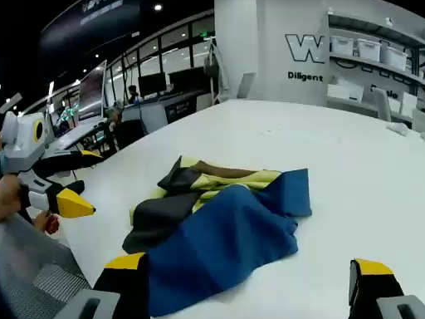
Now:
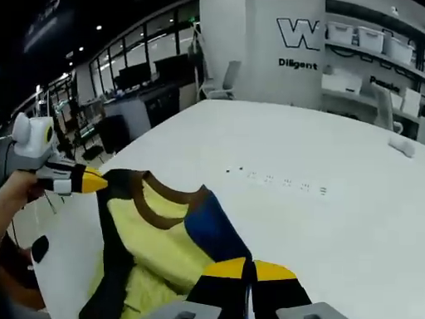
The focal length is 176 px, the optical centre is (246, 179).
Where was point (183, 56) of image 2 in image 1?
[198, 68]
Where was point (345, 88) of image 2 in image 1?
[349, 97]
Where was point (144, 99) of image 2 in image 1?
[165, 104]
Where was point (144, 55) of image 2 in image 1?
[159, 67]
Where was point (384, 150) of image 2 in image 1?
[382, 133]
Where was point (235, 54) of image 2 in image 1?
[248, 67]
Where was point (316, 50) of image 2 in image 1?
[321, 63]
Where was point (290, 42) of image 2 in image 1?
[298, 56]
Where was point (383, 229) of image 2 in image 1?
[388, 162]
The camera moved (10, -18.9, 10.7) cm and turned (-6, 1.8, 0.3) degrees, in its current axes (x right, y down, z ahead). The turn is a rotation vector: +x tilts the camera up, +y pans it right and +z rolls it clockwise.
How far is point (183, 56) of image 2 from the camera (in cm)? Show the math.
In image 1: (198, 68)
Lens distortion: too large to triangulate
Estimated depth: about 238.6 cm
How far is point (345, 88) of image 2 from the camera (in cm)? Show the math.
In image 1: (349, 97)
Lens distortion: too large to triangulate
Estimated depth: about 147.8 cm
